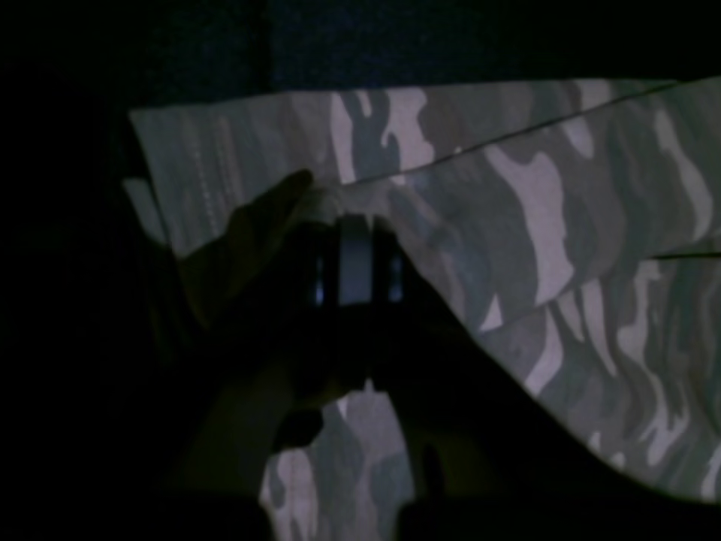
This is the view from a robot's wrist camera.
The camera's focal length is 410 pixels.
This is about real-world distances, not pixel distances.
> How far apart, point to point, are pixel (550, 52) and pixel (586, 189)? Answer in a sentence.
The distance is about 2.1 in.
> Need the farther of pixel (586, 189) and pixel (307, 95) from the camera. Tell me briefly.
Looks like pixel (586, 189).
> What is the depth value of pixel (511, 260)? Tell me briefly.
5.5 in.
> Depth estimate for pixel (170, 60), please. Tell me briefly.
Approximately 4.6 in.
> What depth does the camera see pixel (259, 194) at? Tell me briefly.
Roughly 4.8 in.
